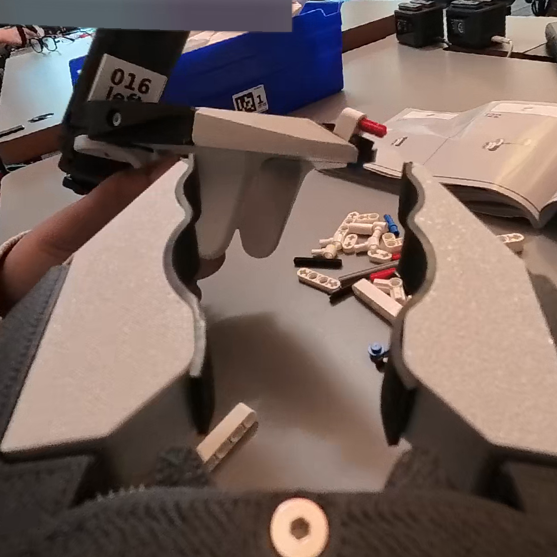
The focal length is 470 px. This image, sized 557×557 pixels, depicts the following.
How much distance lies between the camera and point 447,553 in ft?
0.173

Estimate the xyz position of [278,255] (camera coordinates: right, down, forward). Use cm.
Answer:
(0.1, -1.8, 31.7)

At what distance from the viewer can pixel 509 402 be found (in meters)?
0.069

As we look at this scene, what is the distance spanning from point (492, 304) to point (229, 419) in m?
0.156

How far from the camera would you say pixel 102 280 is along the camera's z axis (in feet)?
0.296

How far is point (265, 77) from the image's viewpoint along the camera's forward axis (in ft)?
1.627

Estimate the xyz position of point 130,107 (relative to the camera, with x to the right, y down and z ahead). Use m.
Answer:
(-0.059, -0.070, 0.185)

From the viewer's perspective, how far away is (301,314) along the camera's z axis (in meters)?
0.268

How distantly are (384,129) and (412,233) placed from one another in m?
0.075

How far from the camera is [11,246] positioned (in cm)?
26.0

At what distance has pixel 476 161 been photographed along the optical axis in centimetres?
30.8

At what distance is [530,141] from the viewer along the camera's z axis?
30.6cm

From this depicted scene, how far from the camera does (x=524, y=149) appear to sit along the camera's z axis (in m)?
0.302

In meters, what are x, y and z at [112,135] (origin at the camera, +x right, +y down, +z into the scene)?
(-0.070, -0.062, 0.197)
